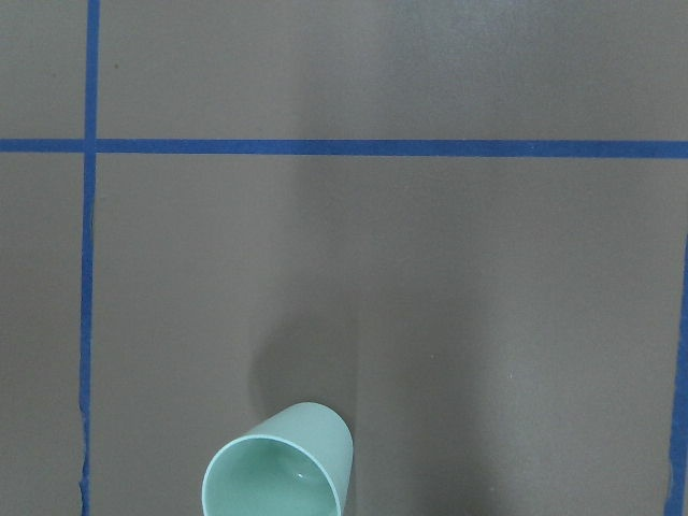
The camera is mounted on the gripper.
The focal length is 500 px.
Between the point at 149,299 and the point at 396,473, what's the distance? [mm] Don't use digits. two hundred twelve millimetres
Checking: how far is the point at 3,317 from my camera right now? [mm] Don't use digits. three hundred eighty-nine millimetres
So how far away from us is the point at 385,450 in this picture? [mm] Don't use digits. three hundred thirty millimetres
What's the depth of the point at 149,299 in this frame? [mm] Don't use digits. three hundred sixty-one millimetres
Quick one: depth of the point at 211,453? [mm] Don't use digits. three hundred fifty-seven millimetres
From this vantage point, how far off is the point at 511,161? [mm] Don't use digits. three hundred five millimetres
